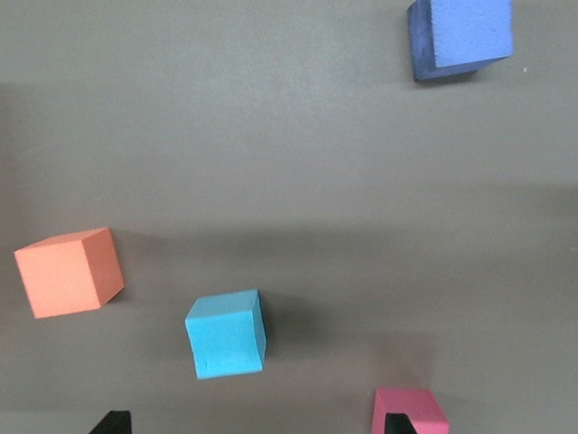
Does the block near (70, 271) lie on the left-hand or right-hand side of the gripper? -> left
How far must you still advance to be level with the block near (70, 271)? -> 20.2 cm
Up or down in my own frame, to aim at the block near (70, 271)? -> up
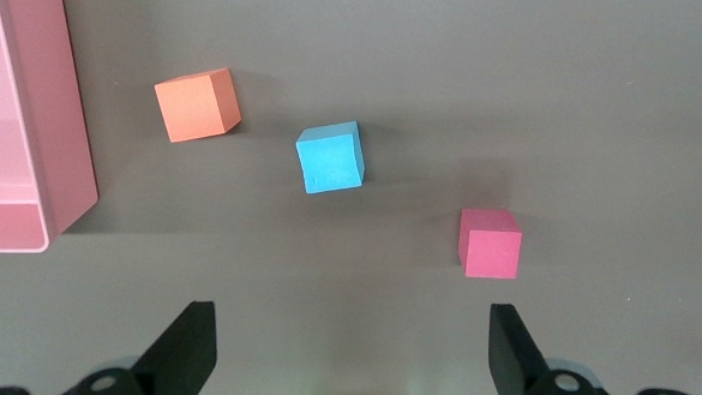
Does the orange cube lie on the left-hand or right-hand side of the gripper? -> left
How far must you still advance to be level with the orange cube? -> 31.6 cm
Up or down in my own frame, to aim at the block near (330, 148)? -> up
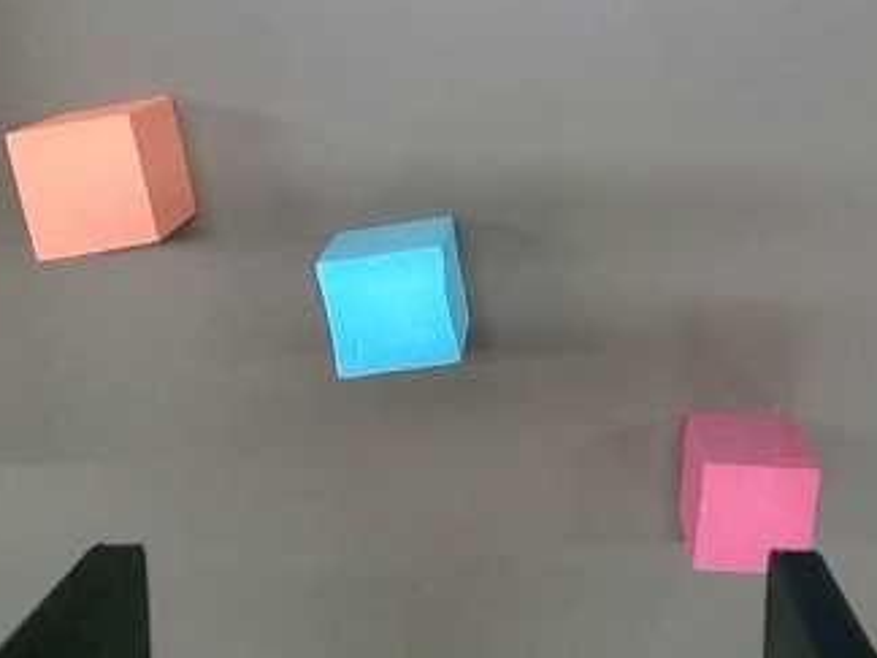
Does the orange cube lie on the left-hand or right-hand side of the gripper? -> left
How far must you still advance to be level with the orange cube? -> 32.2 cm
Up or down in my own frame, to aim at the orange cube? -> up
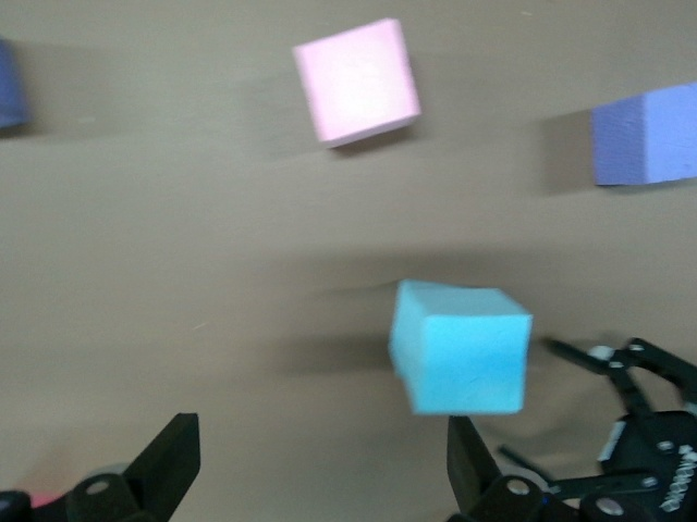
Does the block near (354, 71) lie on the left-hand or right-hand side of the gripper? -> right
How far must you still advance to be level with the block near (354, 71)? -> 10.6 cm
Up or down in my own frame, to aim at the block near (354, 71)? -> up
